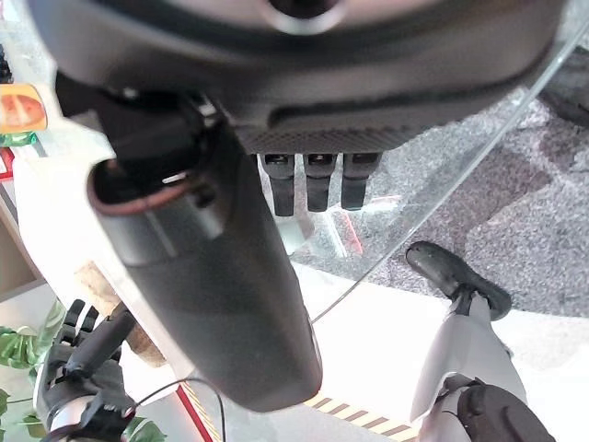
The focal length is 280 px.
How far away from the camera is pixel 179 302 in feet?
0.234

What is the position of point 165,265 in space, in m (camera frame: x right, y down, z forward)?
(-0.030, 0.009, 0.065)

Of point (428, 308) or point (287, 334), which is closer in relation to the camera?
point (287, 334)

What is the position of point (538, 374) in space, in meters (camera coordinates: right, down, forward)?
(0.502, 0.297, 0.561)

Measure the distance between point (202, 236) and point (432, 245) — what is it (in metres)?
0.593

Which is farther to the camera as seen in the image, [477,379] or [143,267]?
[477,379]

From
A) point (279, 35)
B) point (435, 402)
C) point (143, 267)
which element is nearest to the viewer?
point (279, 35)

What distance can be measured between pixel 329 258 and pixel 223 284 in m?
0.655

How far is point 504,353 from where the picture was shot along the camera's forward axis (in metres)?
0.378

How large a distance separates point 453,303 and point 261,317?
553 mm

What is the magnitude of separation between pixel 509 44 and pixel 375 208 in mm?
582

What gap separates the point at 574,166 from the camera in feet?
1.383

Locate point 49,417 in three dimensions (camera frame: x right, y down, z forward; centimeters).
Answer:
(-27.4, 21.3, 30.8)

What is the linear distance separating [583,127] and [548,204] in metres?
0.122

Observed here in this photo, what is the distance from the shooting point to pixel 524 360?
1.858 ft

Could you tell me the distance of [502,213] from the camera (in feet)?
1.602

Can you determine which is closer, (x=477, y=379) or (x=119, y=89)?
(x=119, y=89)

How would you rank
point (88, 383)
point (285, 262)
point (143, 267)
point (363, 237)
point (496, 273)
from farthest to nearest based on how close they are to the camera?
point (363, 237)
point (496, 273)
point (88, 383)
point (285, 262)
point (143, 267)

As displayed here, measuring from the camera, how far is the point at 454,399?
0.261 meters

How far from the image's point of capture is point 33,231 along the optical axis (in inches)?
17.05

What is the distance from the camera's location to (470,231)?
523 mm

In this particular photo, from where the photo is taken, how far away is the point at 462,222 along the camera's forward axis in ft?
1.724
